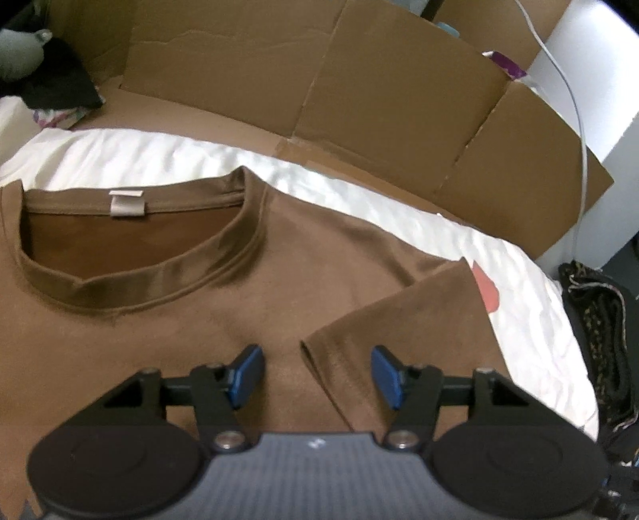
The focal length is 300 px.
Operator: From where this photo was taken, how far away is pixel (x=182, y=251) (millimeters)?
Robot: 166
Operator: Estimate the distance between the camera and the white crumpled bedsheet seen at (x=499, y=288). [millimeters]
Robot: 305
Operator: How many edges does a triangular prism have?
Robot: A triangular prism has nine edges.
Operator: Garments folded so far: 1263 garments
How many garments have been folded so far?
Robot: So far, 1263 garments have been folded.
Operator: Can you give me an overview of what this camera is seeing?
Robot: A brown long-sleeved top is spread out with one sleeve folded across it, and a black gripper with blue-tipped fingers is in front of it. Behind the top are white fabric and brown cardboard, with a pale cable hanging down on the right. Dark fabric items can be seen toward the right edge and the upper left corner.
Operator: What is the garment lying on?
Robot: It is lying on a wrinkled white cloth that looks like a bedsheet.
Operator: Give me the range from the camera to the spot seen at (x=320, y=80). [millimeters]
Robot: 306
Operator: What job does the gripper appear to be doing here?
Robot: It seems to be folding a piece of clothing.
